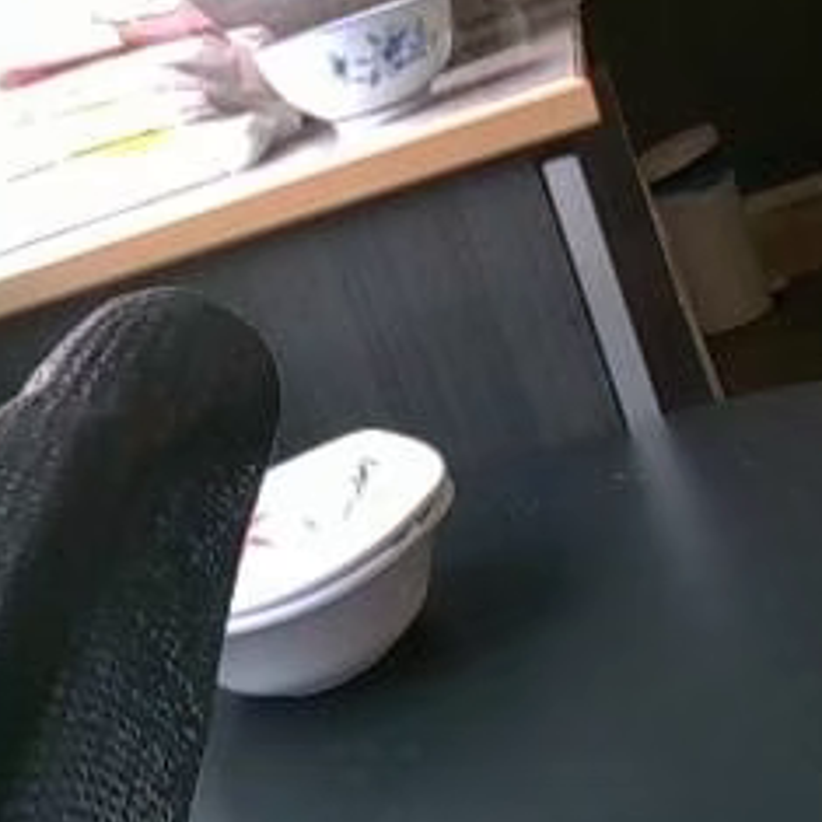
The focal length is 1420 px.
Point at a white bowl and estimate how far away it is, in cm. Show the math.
Pixel: (355, 71)
Endpoints: (280, 97), (449, 38)
Size in pixels = √((449 - 280)² + (97 - 38)²) = 179 px
Real size ≈ 10.3 cm
Distance from the camera = focal length × real size / size in pixels = 1420 × 10.3 / 179 = 81.7 cm
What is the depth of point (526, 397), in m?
0.768
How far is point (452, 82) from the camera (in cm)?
89.9
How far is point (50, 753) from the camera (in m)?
0.065
